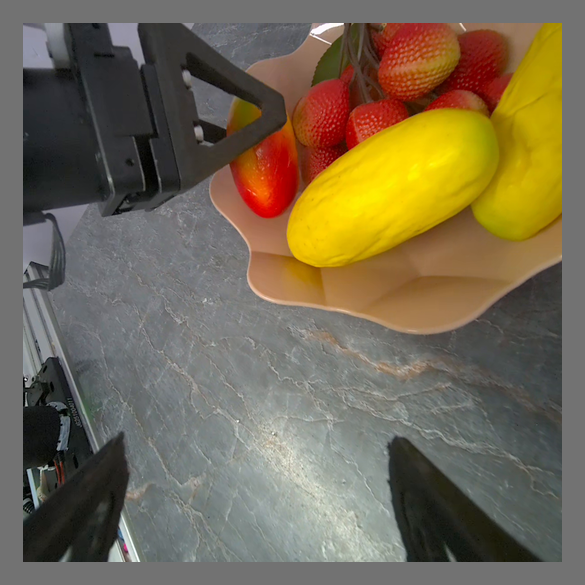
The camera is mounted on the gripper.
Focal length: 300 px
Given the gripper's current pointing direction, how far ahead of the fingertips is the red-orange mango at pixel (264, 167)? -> approximately 15.5 cm
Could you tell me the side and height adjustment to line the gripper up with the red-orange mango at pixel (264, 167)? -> right by 0.8 cm / up by 6.0 cm
